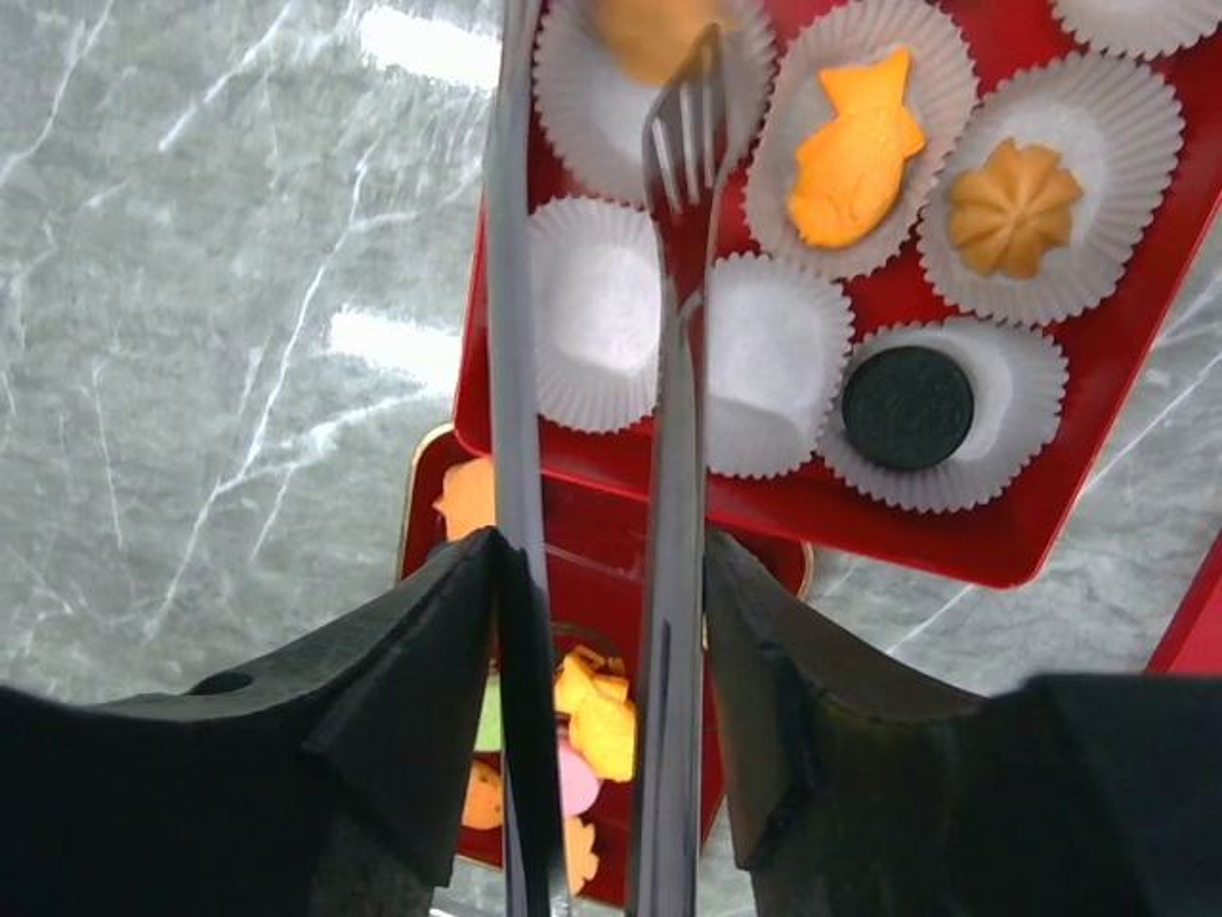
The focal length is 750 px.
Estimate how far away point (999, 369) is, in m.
0.262
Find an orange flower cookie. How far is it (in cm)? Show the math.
Location: (1012, 214)
Edge pixels: (961, 254), (1065, 170)
Apparent size = sqrt((1065 - 961)**2 + (254 - 170)**2) = 134 px
Physical size ~ 4.1 cm
Distance = focal length * physical size / apparent size = 750 * 4.1 / 134 = 22.9 cm
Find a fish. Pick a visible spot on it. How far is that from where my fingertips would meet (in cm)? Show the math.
Where the fingertips would meet: pixel (598, 547), depth ~ 14.9 cm
Fish: pixel (850, 163), depth ~ 24.4 cm
Ahead = object depth - fingertip depth = 24.4 - 14.9 = 9.5 cm
Right of the fingertips ~ 7.9 cm
Down from the fingertips ~ -11.3 cm
Total distance = sqrt(ahead**2 + right**2 + down**2) = sqrt(9.5**2 + 7.9**2 + (-11.3)**2) = 16.7 cm
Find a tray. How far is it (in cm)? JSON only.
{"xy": [999, 543], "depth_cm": 25.1}
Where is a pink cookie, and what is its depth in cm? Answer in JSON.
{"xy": [579, 784], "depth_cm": 35.8}
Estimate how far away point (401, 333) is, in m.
0.309
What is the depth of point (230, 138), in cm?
29.2
